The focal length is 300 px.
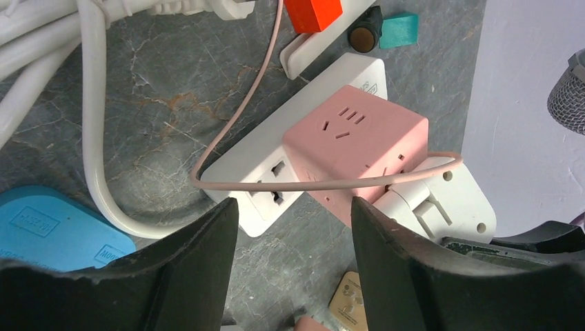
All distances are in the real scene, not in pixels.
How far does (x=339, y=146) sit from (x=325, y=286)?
233 millimetres

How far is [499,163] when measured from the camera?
54.3 cm

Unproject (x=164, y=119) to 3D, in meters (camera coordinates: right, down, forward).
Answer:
(-0.074, -0.026, 0.166)

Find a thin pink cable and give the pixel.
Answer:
(227, 127)

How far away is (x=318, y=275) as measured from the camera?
1.067ft

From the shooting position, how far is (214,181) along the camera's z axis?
0.182m

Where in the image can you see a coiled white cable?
[90, 103]

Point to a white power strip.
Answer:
[265, 179]

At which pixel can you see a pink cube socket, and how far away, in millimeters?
(355, 141), 164 millimeters

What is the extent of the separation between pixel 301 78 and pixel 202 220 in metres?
0.150

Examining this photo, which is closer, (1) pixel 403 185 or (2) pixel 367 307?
(2) pixel 367 307

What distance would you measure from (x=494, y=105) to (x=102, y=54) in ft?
1.896

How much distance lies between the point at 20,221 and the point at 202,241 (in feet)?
0.294

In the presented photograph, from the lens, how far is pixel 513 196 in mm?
551

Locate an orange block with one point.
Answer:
(314,12)

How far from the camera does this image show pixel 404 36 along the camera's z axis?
277mm

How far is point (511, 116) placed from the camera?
0.499 m

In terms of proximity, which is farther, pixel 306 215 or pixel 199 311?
pixel 306 215

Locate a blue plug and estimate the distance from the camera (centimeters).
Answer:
(48,227), 12.9 centimeters

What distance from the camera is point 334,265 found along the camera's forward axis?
0.344m

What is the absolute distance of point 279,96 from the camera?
217mm

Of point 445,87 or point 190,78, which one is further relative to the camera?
point 445,87

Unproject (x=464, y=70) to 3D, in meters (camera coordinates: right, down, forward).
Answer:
(0.253, -0.145, 0.447)
